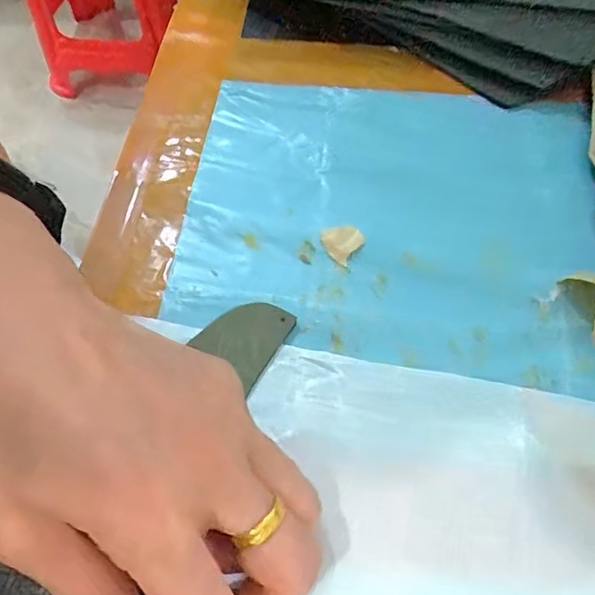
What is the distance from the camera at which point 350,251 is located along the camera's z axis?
0.858 feet

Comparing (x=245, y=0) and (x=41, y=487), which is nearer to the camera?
(x=41, y=487)

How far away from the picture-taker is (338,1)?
0.339 meters

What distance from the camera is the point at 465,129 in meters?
0.303

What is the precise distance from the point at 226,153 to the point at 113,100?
127.9cm

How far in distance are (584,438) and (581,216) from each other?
114 millimetres

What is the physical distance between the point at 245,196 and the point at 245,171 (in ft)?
0.059

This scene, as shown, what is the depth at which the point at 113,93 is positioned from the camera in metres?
1.409

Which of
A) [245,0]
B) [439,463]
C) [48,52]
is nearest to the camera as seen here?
[439,463]

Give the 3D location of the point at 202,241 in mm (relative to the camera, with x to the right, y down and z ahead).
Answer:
(-46, -27, 267)

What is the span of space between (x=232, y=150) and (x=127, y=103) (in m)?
1.224

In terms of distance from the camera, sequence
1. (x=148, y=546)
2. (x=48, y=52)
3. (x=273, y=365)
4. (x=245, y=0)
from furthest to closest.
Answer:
1. (x=48, y=52)
2. (x=245, y=0)
3. (x=273, y=365)
4. (x=148, y=546)

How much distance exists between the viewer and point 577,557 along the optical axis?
196mm

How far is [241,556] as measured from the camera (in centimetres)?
16.4

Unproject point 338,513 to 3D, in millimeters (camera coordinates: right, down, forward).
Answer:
(15, 79, 201)

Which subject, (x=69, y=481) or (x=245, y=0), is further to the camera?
(x=245, y=0)

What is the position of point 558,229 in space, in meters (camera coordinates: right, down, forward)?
(0.127, -0.033, 0.267)

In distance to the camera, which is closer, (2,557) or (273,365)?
(2,557)

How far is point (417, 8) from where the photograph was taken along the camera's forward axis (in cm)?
31.7

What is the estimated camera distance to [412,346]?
0.786ft

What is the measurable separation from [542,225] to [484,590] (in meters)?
0.168

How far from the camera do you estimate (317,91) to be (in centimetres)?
31.9

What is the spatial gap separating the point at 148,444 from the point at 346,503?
8.5 cm
